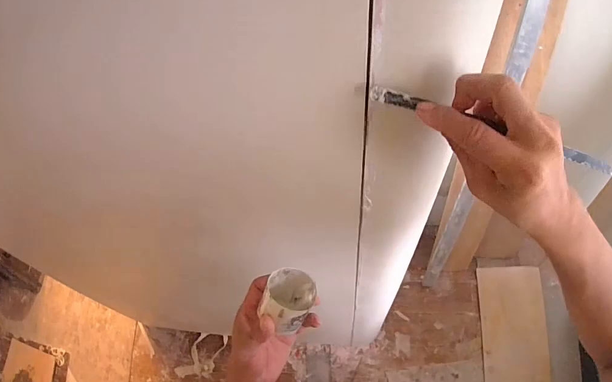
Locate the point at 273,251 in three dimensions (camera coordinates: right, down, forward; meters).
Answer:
(-0.135, 0.246, 1.516)

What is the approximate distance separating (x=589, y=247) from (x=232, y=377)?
1.426 ft

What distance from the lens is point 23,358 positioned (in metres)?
1.571

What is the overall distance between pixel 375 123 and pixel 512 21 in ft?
2.386

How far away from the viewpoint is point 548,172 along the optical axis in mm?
225

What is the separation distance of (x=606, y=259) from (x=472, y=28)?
0.814 feet

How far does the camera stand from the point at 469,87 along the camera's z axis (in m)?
0.258

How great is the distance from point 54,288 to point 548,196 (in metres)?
2.310

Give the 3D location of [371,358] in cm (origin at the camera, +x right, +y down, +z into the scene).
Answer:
(28.3, 73.0, 150.6)

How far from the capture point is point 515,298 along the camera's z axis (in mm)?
1523

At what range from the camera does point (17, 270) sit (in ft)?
5.548

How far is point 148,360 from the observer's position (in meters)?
1.593

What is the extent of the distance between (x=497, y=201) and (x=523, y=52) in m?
0.692

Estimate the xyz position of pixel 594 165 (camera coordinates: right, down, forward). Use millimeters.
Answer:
(289, -36, 299)

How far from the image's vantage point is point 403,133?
13.51 inches

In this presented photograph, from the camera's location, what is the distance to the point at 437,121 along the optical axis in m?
0.270

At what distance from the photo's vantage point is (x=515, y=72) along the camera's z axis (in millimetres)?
806
